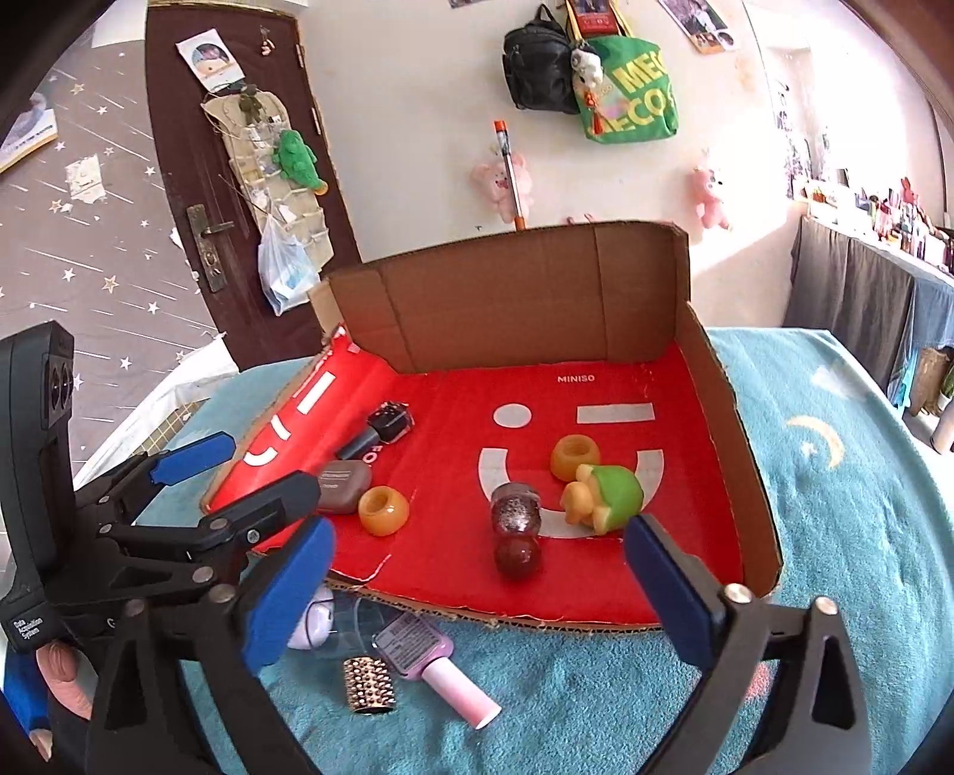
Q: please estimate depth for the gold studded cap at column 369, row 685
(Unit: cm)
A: Looks like 14.2 cm.
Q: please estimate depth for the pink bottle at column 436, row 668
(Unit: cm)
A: Looks like 15.2 cm.
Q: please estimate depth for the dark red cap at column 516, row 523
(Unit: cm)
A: Looks like 20.3 cm.
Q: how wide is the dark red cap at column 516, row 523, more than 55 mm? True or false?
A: false
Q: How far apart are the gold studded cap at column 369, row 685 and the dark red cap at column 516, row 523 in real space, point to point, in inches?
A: Roughly 4.9 in in a straight line.
